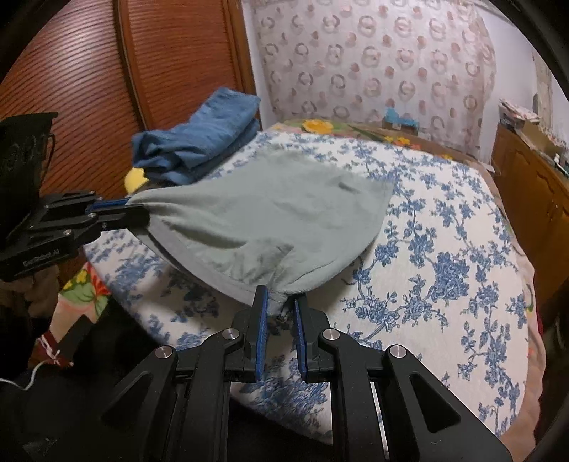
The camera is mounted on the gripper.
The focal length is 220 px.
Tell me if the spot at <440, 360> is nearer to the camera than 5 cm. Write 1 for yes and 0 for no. 0
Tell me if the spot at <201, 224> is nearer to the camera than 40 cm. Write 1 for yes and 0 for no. 1
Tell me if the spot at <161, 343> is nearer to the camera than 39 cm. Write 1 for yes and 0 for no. 1
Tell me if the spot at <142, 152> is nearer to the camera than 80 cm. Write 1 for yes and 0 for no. 1
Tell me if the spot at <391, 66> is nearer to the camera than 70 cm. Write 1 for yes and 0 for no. 0
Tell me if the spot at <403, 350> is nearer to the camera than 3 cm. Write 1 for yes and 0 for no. 0
